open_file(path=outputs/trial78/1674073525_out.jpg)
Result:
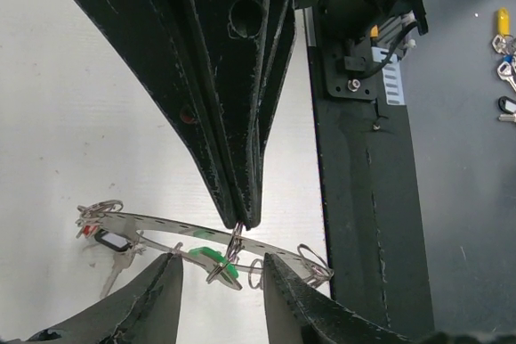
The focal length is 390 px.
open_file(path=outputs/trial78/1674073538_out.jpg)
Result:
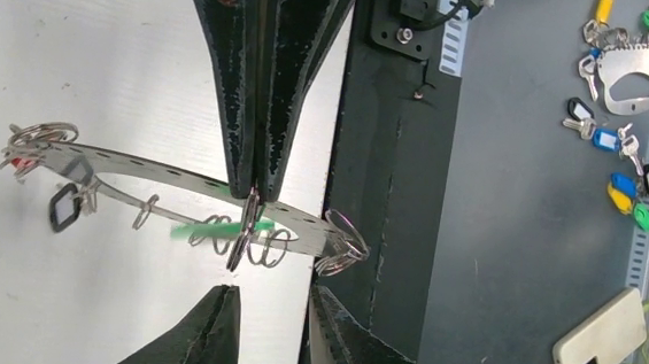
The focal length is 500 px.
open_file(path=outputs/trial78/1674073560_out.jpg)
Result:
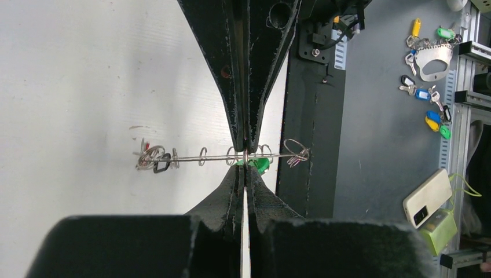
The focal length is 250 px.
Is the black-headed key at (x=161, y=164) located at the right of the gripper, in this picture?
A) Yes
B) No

B) No

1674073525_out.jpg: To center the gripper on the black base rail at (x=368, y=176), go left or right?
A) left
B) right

B) right

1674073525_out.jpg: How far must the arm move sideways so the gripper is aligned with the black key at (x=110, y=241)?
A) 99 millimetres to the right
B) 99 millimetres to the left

B) 99 millimetres to the left

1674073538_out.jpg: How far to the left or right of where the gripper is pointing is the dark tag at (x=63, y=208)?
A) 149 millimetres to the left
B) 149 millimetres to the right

A) 149 millimetres to the left

